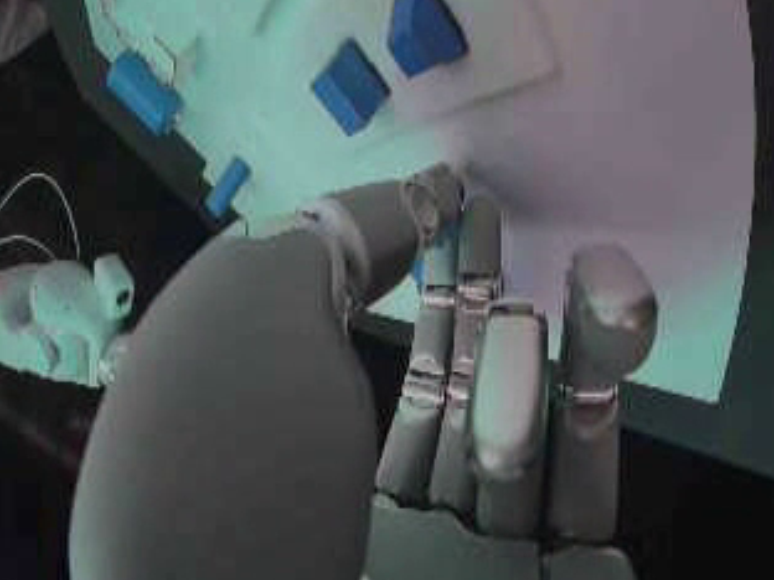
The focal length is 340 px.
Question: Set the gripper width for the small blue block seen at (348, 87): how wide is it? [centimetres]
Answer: 2.0 centimetres

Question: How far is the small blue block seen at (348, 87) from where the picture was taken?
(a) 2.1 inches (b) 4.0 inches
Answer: (b) 4.0 inches

